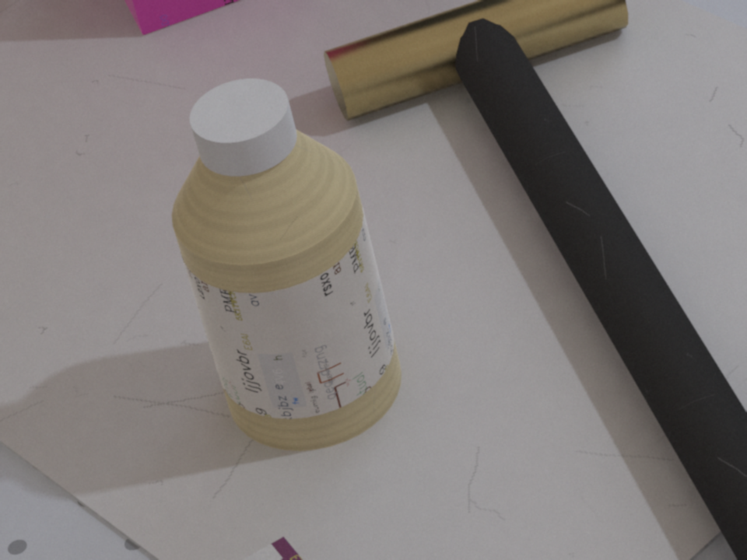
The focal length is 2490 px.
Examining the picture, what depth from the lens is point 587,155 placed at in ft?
2.789

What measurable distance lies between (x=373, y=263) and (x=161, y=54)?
0.225 metres

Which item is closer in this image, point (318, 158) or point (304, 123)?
point (318, 158)

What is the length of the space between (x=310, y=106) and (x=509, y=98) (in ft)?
0.300

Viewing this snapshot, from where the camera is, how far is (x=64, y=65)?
97.6 centimetres

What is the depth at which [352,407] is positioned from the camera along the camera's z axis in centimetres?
79.0

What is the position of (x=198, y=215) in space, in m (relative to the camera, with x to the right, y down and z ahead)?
(-0.053, -0.019, 0.750)

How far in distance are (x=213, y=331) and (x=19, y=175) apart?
183mm

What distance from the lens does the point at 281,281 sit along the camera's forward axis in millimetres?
748

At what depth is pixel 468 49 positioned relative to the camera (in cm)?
89.8

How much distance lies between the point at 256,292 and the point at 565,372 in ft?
0.370

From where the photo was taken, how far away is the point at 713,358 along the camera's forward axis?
768 mm

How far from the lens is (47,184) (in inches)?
36.32

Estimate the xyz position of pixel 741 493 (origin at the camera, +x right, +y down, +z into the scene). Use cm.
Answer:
(10.6, 6.2, 71.8)

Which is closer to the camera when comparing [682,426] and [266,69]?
[682,426]

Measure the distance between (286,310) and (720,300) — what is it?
15.1 centimetres

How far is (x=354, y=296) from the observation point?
76.7cm

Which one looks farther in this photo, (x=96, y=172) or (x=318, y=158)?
(x=96, y=172)

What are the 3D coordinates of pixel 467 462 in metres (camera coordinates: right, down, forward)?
(0.029, 0.057, 0.781)

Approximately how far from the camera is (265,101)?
741mm

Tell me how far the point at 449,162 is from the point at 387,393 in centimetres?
12.2
